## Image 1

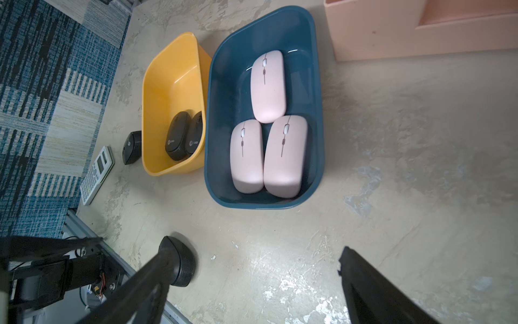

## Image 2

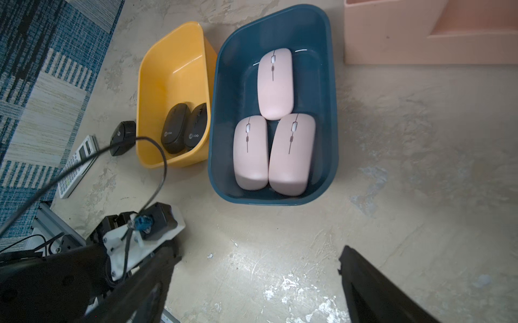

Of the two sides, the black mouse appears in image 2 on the left.
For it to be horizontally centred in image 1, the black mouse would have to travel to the right.
